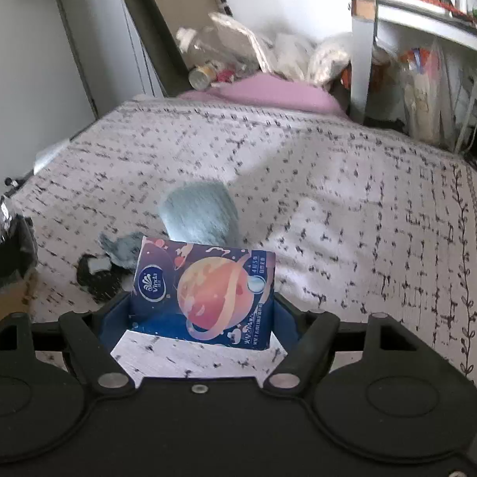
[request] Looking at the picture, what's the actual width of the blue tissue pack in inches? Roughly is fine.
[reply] 2 inches
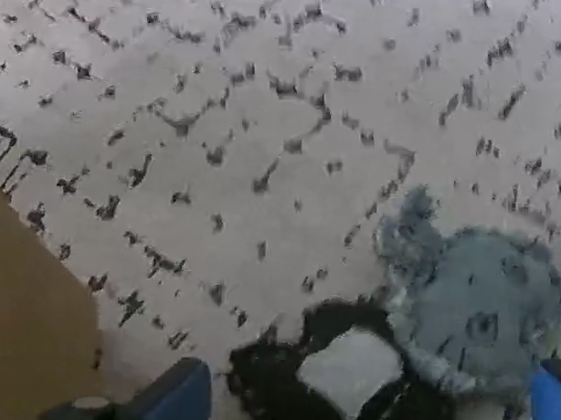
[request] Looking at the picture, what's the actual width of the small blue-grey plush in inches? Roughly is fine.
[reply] 2 inches
